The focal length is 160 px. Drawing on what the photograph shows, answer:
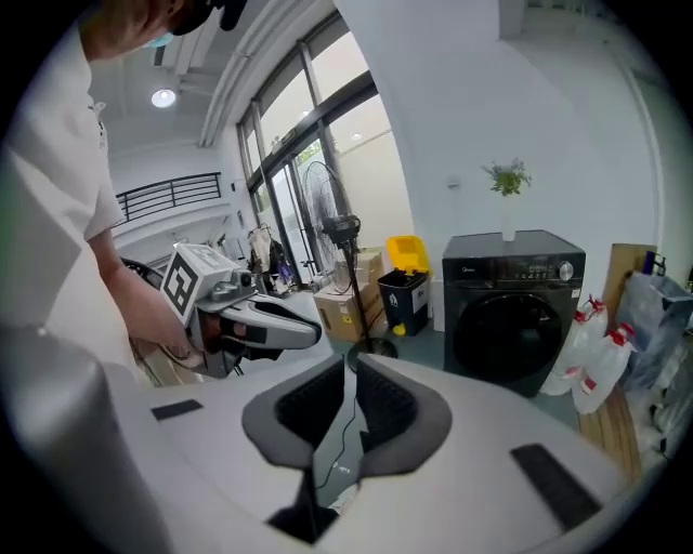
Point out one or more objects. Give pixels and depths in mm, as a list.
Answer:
- standing fan (338, 233): 895 mm
- yellow lid (408, 254): 1437 mm

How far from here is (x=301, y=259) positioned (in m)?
3.08

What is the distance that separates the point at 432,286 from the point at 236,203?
446.4 cm

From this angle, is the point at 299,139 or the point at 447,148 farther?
the point at 299,139

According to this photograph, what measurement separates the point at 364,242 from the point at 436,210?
3.365ft

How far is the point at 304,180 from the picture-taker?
7.419 feet

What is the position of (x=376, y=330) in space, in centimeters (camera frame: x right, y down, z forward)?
(26.1, 55.7, 161.6)

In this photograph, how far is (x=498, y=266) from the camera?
1.543ft

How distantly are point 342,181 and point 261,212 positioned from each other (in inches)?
99.05

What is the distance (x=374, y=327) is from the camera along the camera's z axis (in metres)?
1.67

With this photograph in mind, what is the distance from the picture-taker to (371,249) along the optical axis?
198.6 cm

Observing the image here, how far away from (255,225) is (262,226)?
2.033ft

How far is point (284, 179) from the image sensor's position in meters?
2.52

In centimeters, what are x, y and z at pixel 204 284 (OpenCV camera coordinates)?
(-14.8, 0.8, 13.4)

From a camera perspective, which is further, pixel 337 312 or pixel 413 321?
pixel 337 312

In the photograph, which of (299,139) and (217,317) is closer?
(217,317)

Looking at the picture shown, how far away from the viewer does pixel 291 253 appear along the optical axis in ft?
10.32

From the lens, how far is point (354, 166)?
1.71 meters
